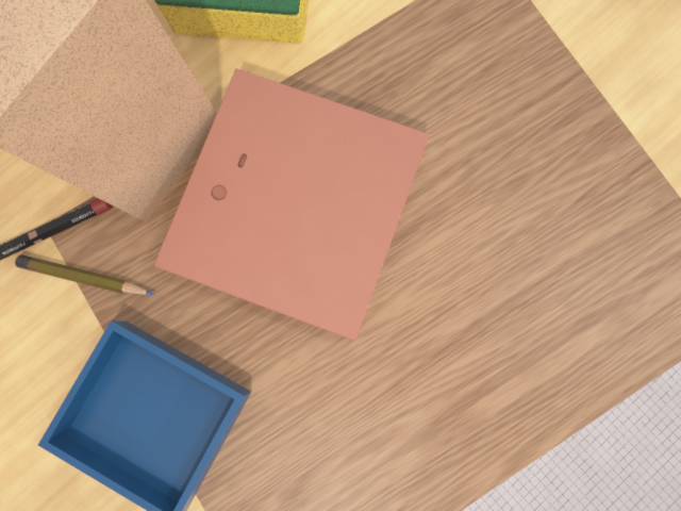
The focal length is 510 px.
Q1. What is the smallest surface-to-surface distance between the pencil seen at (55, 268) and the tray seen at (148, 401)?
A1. approx. 18 millimetres

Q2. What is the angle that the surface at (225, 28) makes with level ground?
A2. approx. 90°

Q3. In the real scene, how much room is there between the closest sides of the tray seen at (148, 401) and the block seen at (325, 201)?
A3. approx. 43 millimetres

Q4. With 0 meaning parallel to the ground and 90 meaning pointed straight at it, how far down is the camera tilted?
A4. approx. 82°

